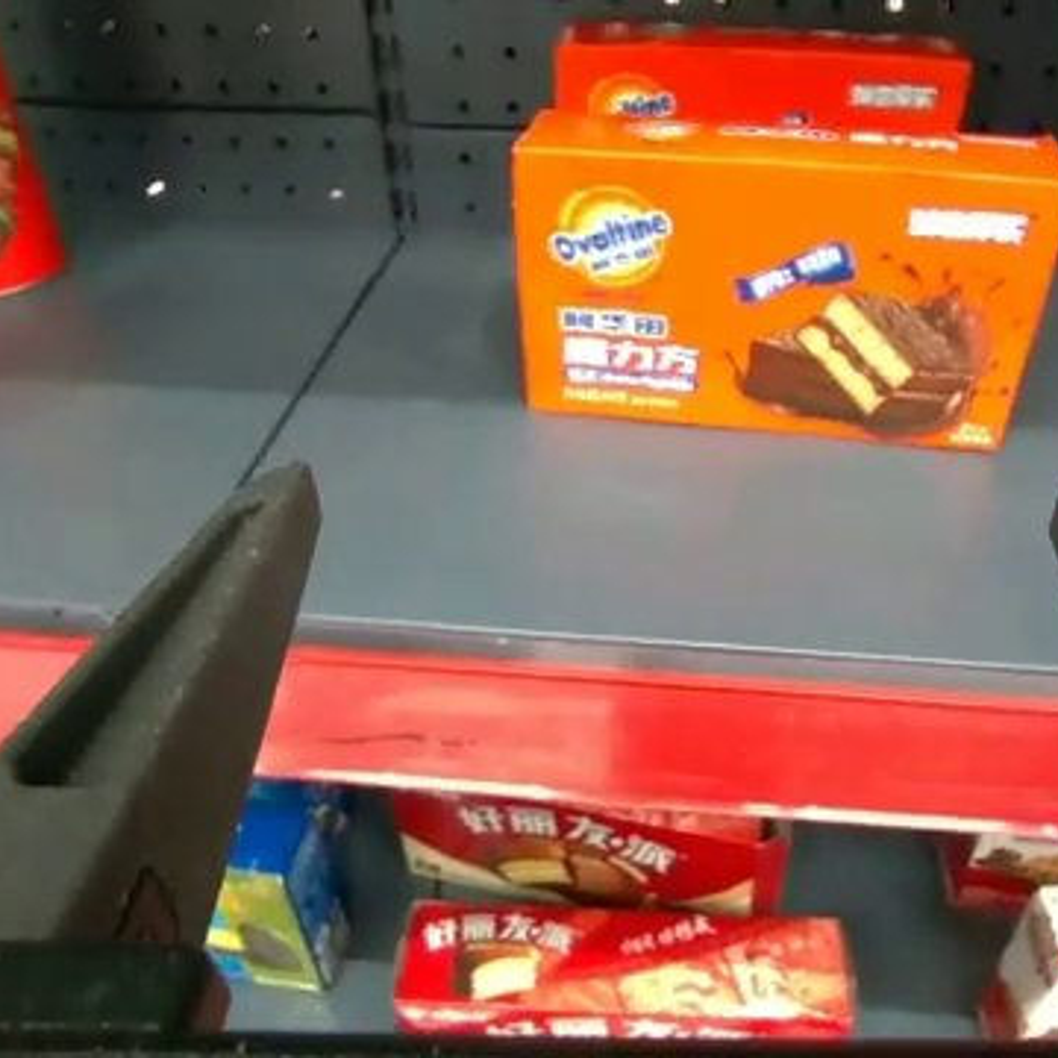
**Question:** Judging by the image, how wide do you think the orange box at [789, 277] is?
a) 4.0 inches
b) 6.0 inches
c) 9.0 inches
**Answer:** a

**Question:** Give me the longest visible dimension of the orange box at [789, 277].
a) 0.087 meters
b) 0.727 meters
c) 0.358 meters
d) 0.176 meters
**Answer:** d

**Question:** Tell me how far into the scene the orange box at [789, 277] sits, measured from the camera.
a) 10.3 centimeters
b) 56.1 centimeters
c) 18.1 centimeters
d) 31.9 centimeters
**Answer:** d

